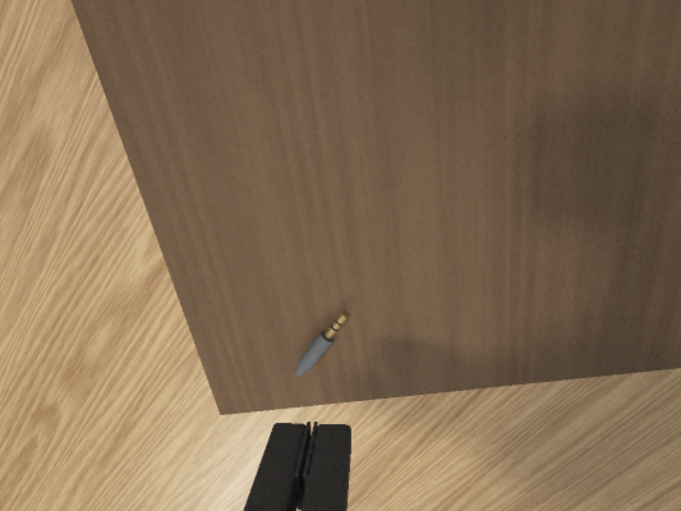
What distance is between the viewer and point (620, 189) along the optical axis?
0.129m

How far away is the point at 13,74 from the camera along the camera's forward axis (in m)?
0.136

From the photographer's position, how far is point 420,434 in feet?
0.576

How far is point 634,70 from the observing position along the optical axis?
0.382 feet

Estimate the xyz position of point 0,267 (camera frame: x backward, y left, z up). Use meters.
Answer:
(-0.162, 0.144, -0.006)

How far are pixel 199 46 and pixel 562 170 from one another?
0.139m

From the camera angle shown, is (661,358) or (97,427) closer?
(661,358)

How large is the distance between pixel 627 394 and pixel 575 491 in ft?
0.228

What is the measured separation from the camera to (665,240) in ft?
0.438

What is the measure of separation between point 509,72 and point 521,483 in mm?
207

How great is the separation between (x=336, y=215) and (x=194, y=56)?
0.073 m

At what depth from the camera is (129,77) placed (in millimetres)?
132

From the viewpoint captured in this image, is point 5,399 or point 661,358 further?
point 5,399

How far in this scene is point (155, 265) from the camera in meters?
0.156

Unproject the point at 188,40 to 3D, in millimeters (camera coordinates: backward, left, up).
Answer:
(-127, 51, 73)

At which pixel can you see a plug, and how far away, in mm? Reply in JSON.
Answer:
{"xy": [318, 346], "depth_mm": 154}

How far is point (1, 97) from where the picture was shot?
0.456 ft
